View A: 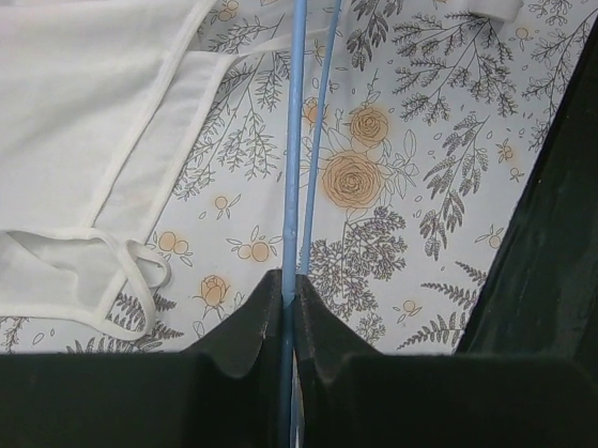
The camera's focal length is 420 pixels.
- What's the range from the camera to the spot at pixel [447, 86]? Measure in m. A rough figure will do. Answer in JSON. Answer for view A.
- {"result_m": 0.30}
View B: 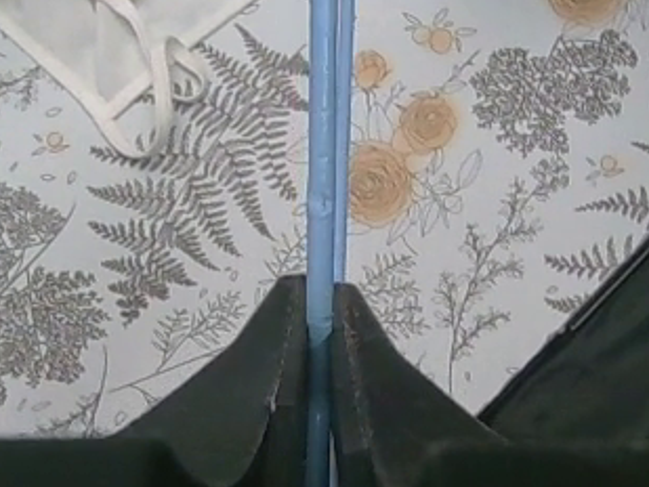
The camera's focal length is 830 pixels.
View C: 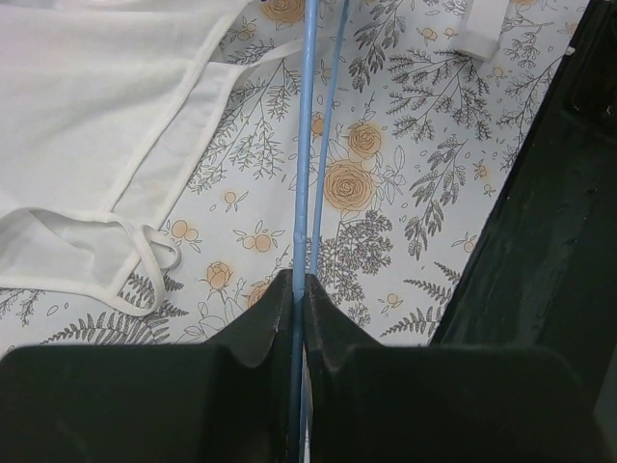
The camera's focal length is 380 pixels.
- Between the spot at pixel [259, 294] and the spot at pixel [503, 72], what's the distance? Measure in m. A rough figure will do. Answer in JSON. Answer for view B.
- {"result_m": 0.16}
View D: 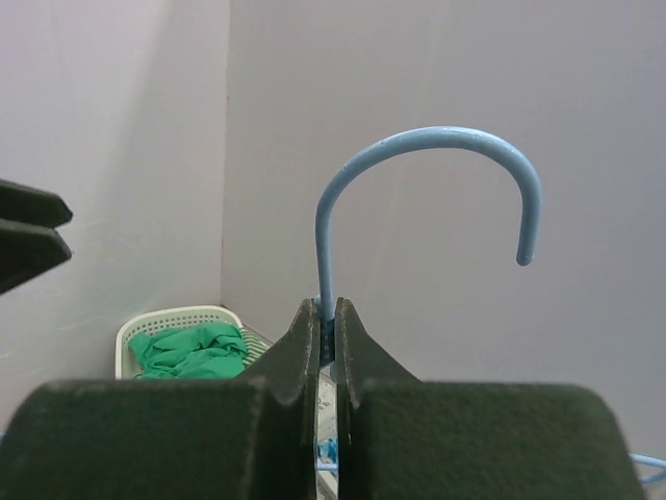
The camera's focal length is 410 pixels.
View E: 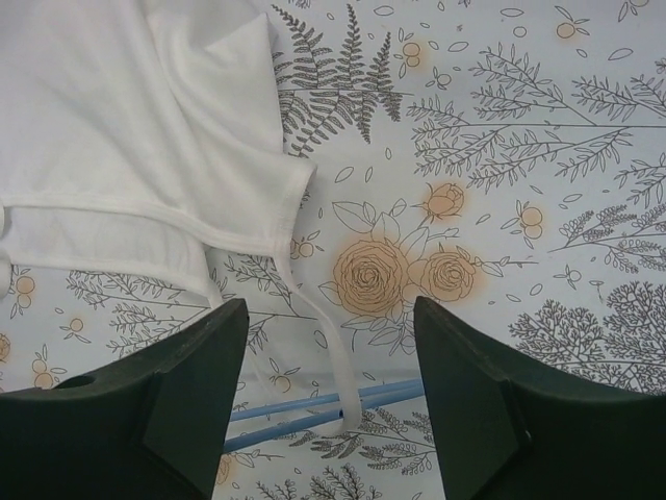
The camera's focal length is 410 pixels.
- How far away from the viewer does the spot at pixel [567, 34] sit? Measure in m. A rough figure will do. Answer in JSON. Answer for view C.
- {"result_m": 0.34}
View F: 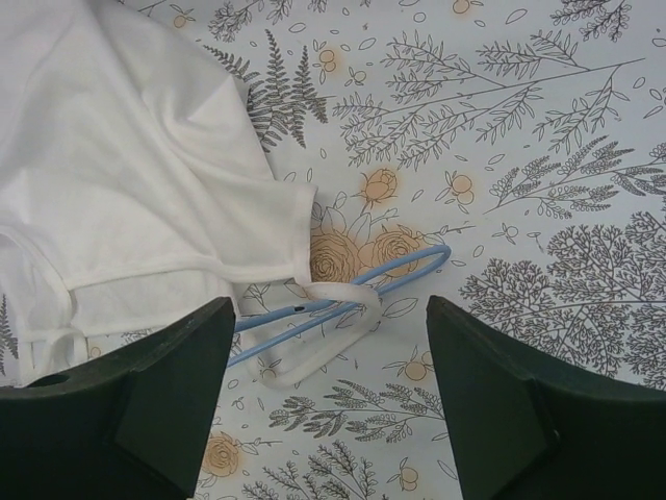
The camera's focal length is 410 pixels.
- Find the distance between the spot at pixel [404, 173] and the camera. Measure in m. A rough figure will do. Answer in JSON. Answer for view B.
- {"result_m": 0.41}
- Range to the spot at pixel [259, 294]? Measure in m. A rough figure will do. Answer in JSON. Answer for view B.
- {"result_m": 0.40}
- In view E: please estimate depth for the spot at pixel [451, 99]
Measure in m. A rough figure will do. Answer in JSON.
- {"result_m": 0.22}
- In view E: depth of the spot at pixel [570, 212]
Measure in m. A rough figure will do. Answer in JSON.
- {"result_m": 0.21}
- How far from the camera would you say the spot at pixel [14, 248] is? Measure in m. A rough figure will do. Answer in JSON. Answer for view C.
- {"result_m": 0.26}
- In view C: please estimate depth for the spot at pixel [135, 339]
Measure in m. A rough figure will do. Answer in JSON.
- {"result_m": 0.25}
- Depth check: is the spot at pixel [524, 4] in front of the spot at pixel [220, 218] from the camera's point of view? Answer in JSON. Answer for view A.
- {"result": false}
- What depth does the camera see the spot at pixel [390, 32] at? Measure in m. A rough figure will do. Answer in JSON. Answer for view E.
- {"result_m": 0.22}
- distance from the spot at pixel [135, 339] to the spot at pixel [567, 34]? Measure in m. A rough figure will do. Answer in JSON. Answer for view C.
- {"result_m": 0.44}
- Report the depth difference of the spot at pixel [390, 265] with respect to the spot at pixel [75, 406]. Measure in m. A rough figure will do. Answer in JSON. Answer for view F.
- {"result_m": 0.17}
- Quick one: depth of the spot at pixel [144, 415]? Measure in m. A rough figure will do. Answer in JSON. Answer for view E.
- {"result_m": 0.07}
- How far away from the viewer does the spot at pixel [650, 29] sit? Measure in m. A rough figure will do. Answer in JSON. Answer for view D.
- {"result_m": 0.46}
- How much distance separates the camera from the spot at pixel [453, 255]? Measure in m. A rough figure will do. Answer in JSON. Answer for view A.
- {"result_m": 0.28}
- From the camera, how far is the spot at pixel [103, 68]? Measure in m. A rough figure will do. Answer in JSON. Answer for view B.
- {"result_m": 0.41}
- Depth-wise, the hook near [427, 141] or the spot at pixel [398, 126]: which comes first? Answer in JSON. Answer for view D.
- {"result": "hook near [427, 141]"}
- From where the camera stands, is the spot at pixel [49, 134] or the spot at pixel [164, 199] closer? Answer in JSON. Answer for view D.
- {"result": "spot at pixel [49, 134]"}
